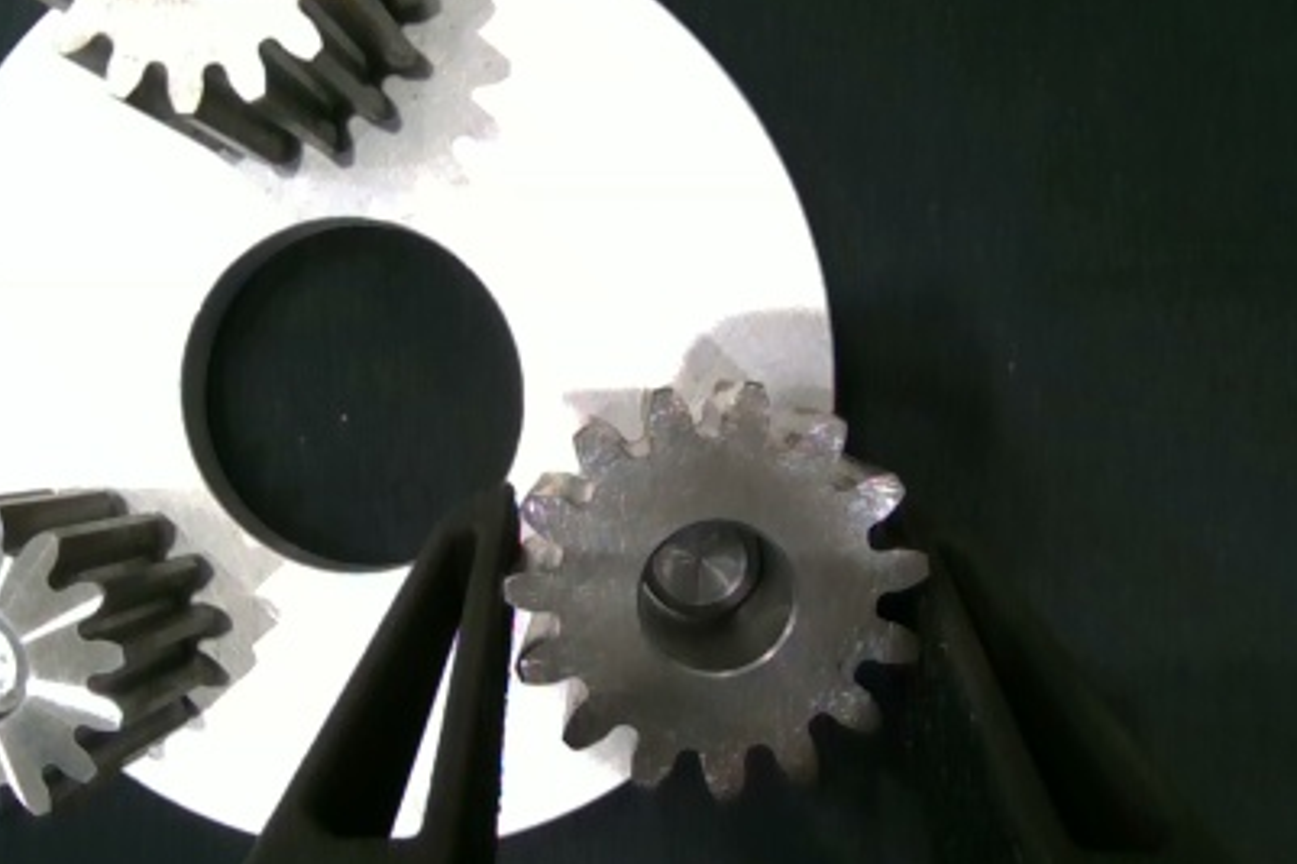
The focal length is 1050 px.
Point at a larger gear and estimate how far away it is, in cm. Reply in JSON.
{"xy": [706, 580], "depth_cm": 12.1}
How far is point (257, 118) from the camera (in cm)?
12.9
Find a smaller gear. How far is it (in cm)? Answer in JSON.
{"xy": [21, 658], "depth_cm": 12.9}
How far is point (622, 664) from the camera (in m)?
0.104
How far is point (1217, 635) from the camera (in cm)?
15.4
